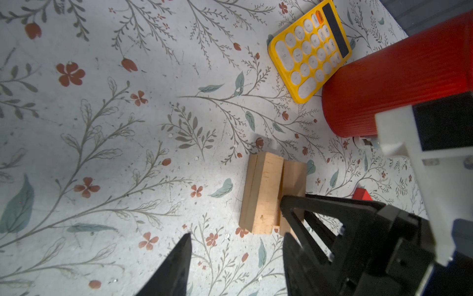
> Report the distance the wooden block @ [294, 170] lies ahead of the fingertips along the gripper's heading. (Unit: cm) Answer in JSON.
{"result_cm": 9.3}
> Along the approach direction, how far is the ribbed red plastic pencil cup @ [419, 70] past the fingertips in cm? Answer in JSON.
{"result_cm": 11.3}
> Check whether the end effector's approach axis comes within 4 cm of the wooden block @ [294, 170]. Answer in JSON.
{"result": false}
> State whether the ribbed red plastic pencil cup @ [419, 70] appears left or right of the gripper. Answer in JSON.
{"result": "right"}
